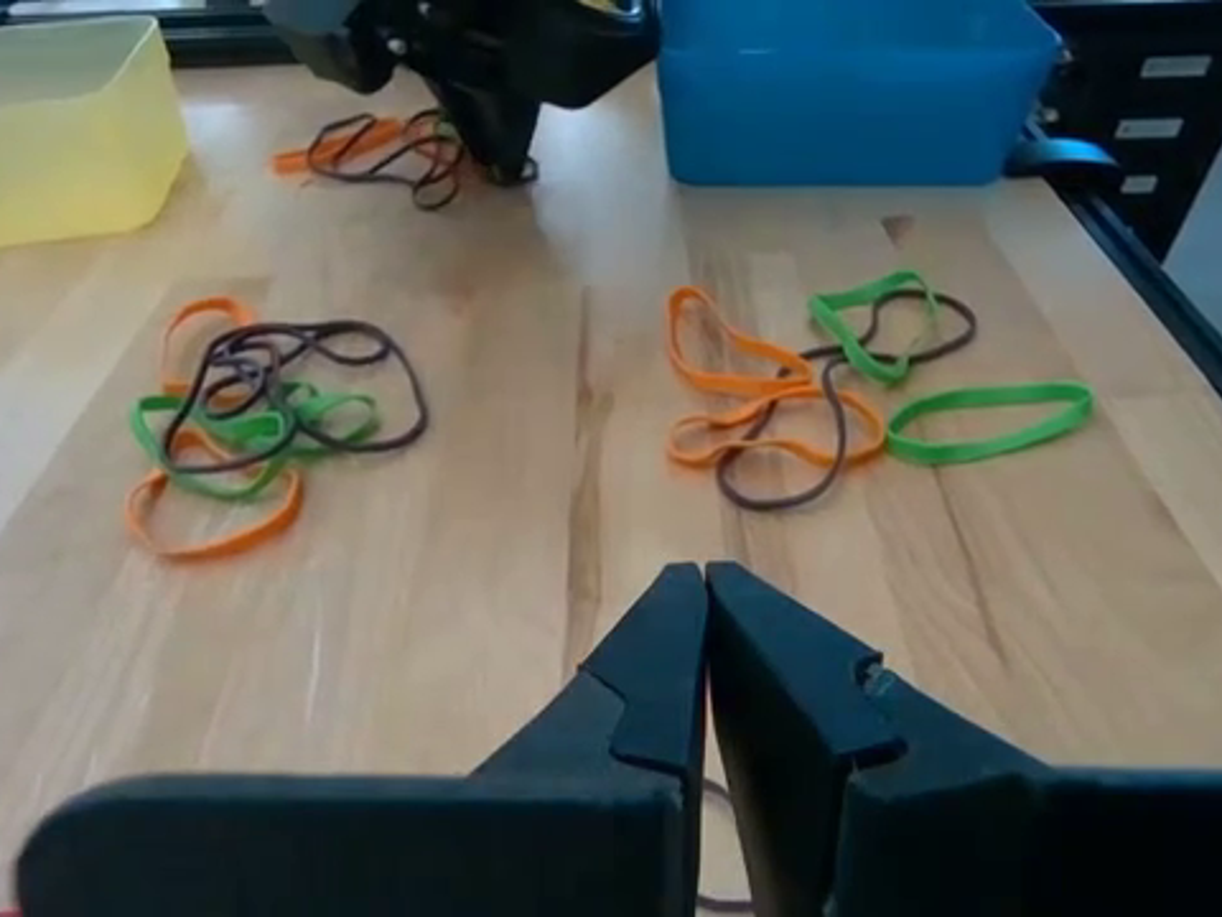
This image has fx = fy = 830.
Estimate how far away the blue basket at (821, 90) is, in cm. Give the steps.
True span ≈ 17.2 cm
Edge pixels: (663, 92), (1037, 92)
Apparent span = 1037 - 663 = 374 px
Depth = focal length × true span / apparent span = 830 × 17.2 / 374 = 38.2 cm
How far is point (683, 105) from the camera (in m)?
0.390
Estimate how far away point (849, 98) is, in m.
0.380
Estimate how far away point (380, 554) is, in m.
0.255
